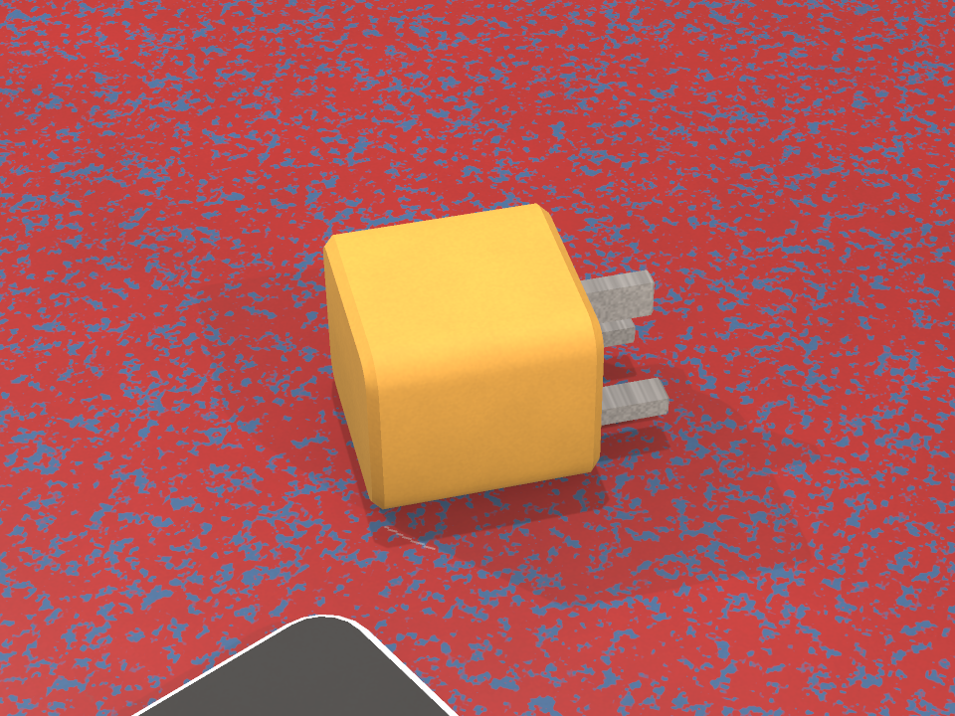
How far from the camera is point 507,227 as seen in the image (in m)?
0.399

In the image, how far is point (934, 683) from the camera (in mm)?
362

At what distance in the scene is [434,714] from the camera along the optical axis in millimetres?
347

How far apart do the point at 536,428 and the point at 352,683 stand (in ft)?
0.205

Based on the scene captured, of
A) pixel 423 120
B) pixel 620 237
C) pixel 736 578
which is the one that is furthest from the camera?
pixel 423 120

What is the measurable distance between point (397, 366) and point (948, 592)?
10.7 centimetres

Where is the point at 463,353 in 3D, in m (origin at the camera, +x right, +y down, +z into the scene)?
(-0.003, -0.001, 0.374)

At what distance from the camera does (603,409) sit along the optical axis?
15.72 inches

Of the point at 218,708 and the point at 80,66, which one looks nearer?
the point at 218,708

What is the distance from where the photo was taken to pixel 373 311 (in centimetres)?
38.0

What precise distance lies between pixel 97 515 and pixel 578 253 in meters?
0.123

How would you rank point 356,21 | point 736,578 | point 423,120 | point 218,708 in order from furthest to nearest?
point 356,21
point 423,120
point 736,578
point 218,708

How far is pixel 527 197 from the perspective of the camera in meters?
0.470

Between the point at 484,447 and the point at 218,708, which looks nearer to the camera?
the point at 218,708

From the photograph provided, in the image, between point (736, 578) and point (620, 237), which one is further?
point (620, 237)

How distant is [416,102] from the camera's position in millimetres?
500

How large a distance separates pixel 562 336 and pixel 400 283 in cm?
3.3

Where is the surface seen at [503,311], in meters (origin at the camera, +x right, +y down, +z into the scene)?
(0.005, -0.008, 0.380)

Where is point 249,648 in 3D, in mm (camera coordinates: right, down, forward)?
(-39, 50, 359)

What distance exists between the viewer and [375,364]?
1.217 feet

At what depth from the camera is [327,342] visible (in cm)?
43.3

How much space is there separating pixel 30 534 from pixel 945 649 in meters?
0.168

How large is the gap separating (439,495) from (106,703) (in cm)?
7.3
